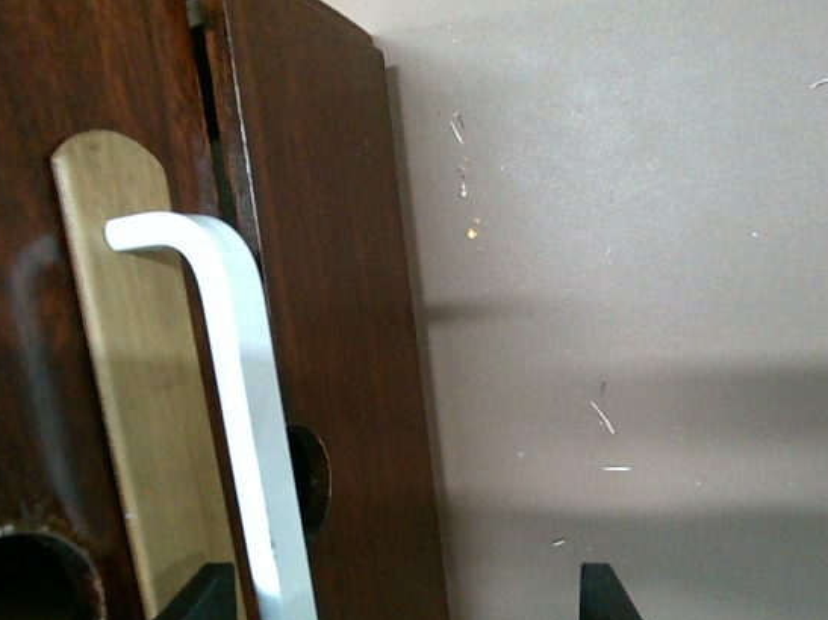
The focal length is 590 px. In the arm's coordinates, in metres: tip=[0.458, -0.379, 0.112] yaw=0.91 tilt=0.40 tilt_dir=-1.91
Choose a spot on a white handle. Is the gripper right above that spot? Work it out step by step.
White handle: pixel (230, 285)
Going straight down, the gripper lands at: (519, 437)
Gap right in the image ~ -0.023 m
Gap up in the image ~ 0.085 m
Image right, in the arm's axes = (cos(yaw), sin(yaw)) = (cos(0.91), sin(0.91)) = (0.614, 0.790)
Image up, in the arm's axes = (-sin(yaw), cos(yaw)) = (-0.790, 0.614)
Move = gap right * image right + gap up * image up = -0.023 * (0.614, 0.790) + 0.085 * (-0.790, 0.614) = (-0.081, 0.034) m
Goal = tip + move = (0.458, -0.379) + (-0.081, 0.034) = (0.377, -0.345) m
Distance to move = sqrt((-0.081)**2 + 0.034**2) = 0.088 m
Lined up (within 0.02 m)? 0.088 >= 0.02, so no
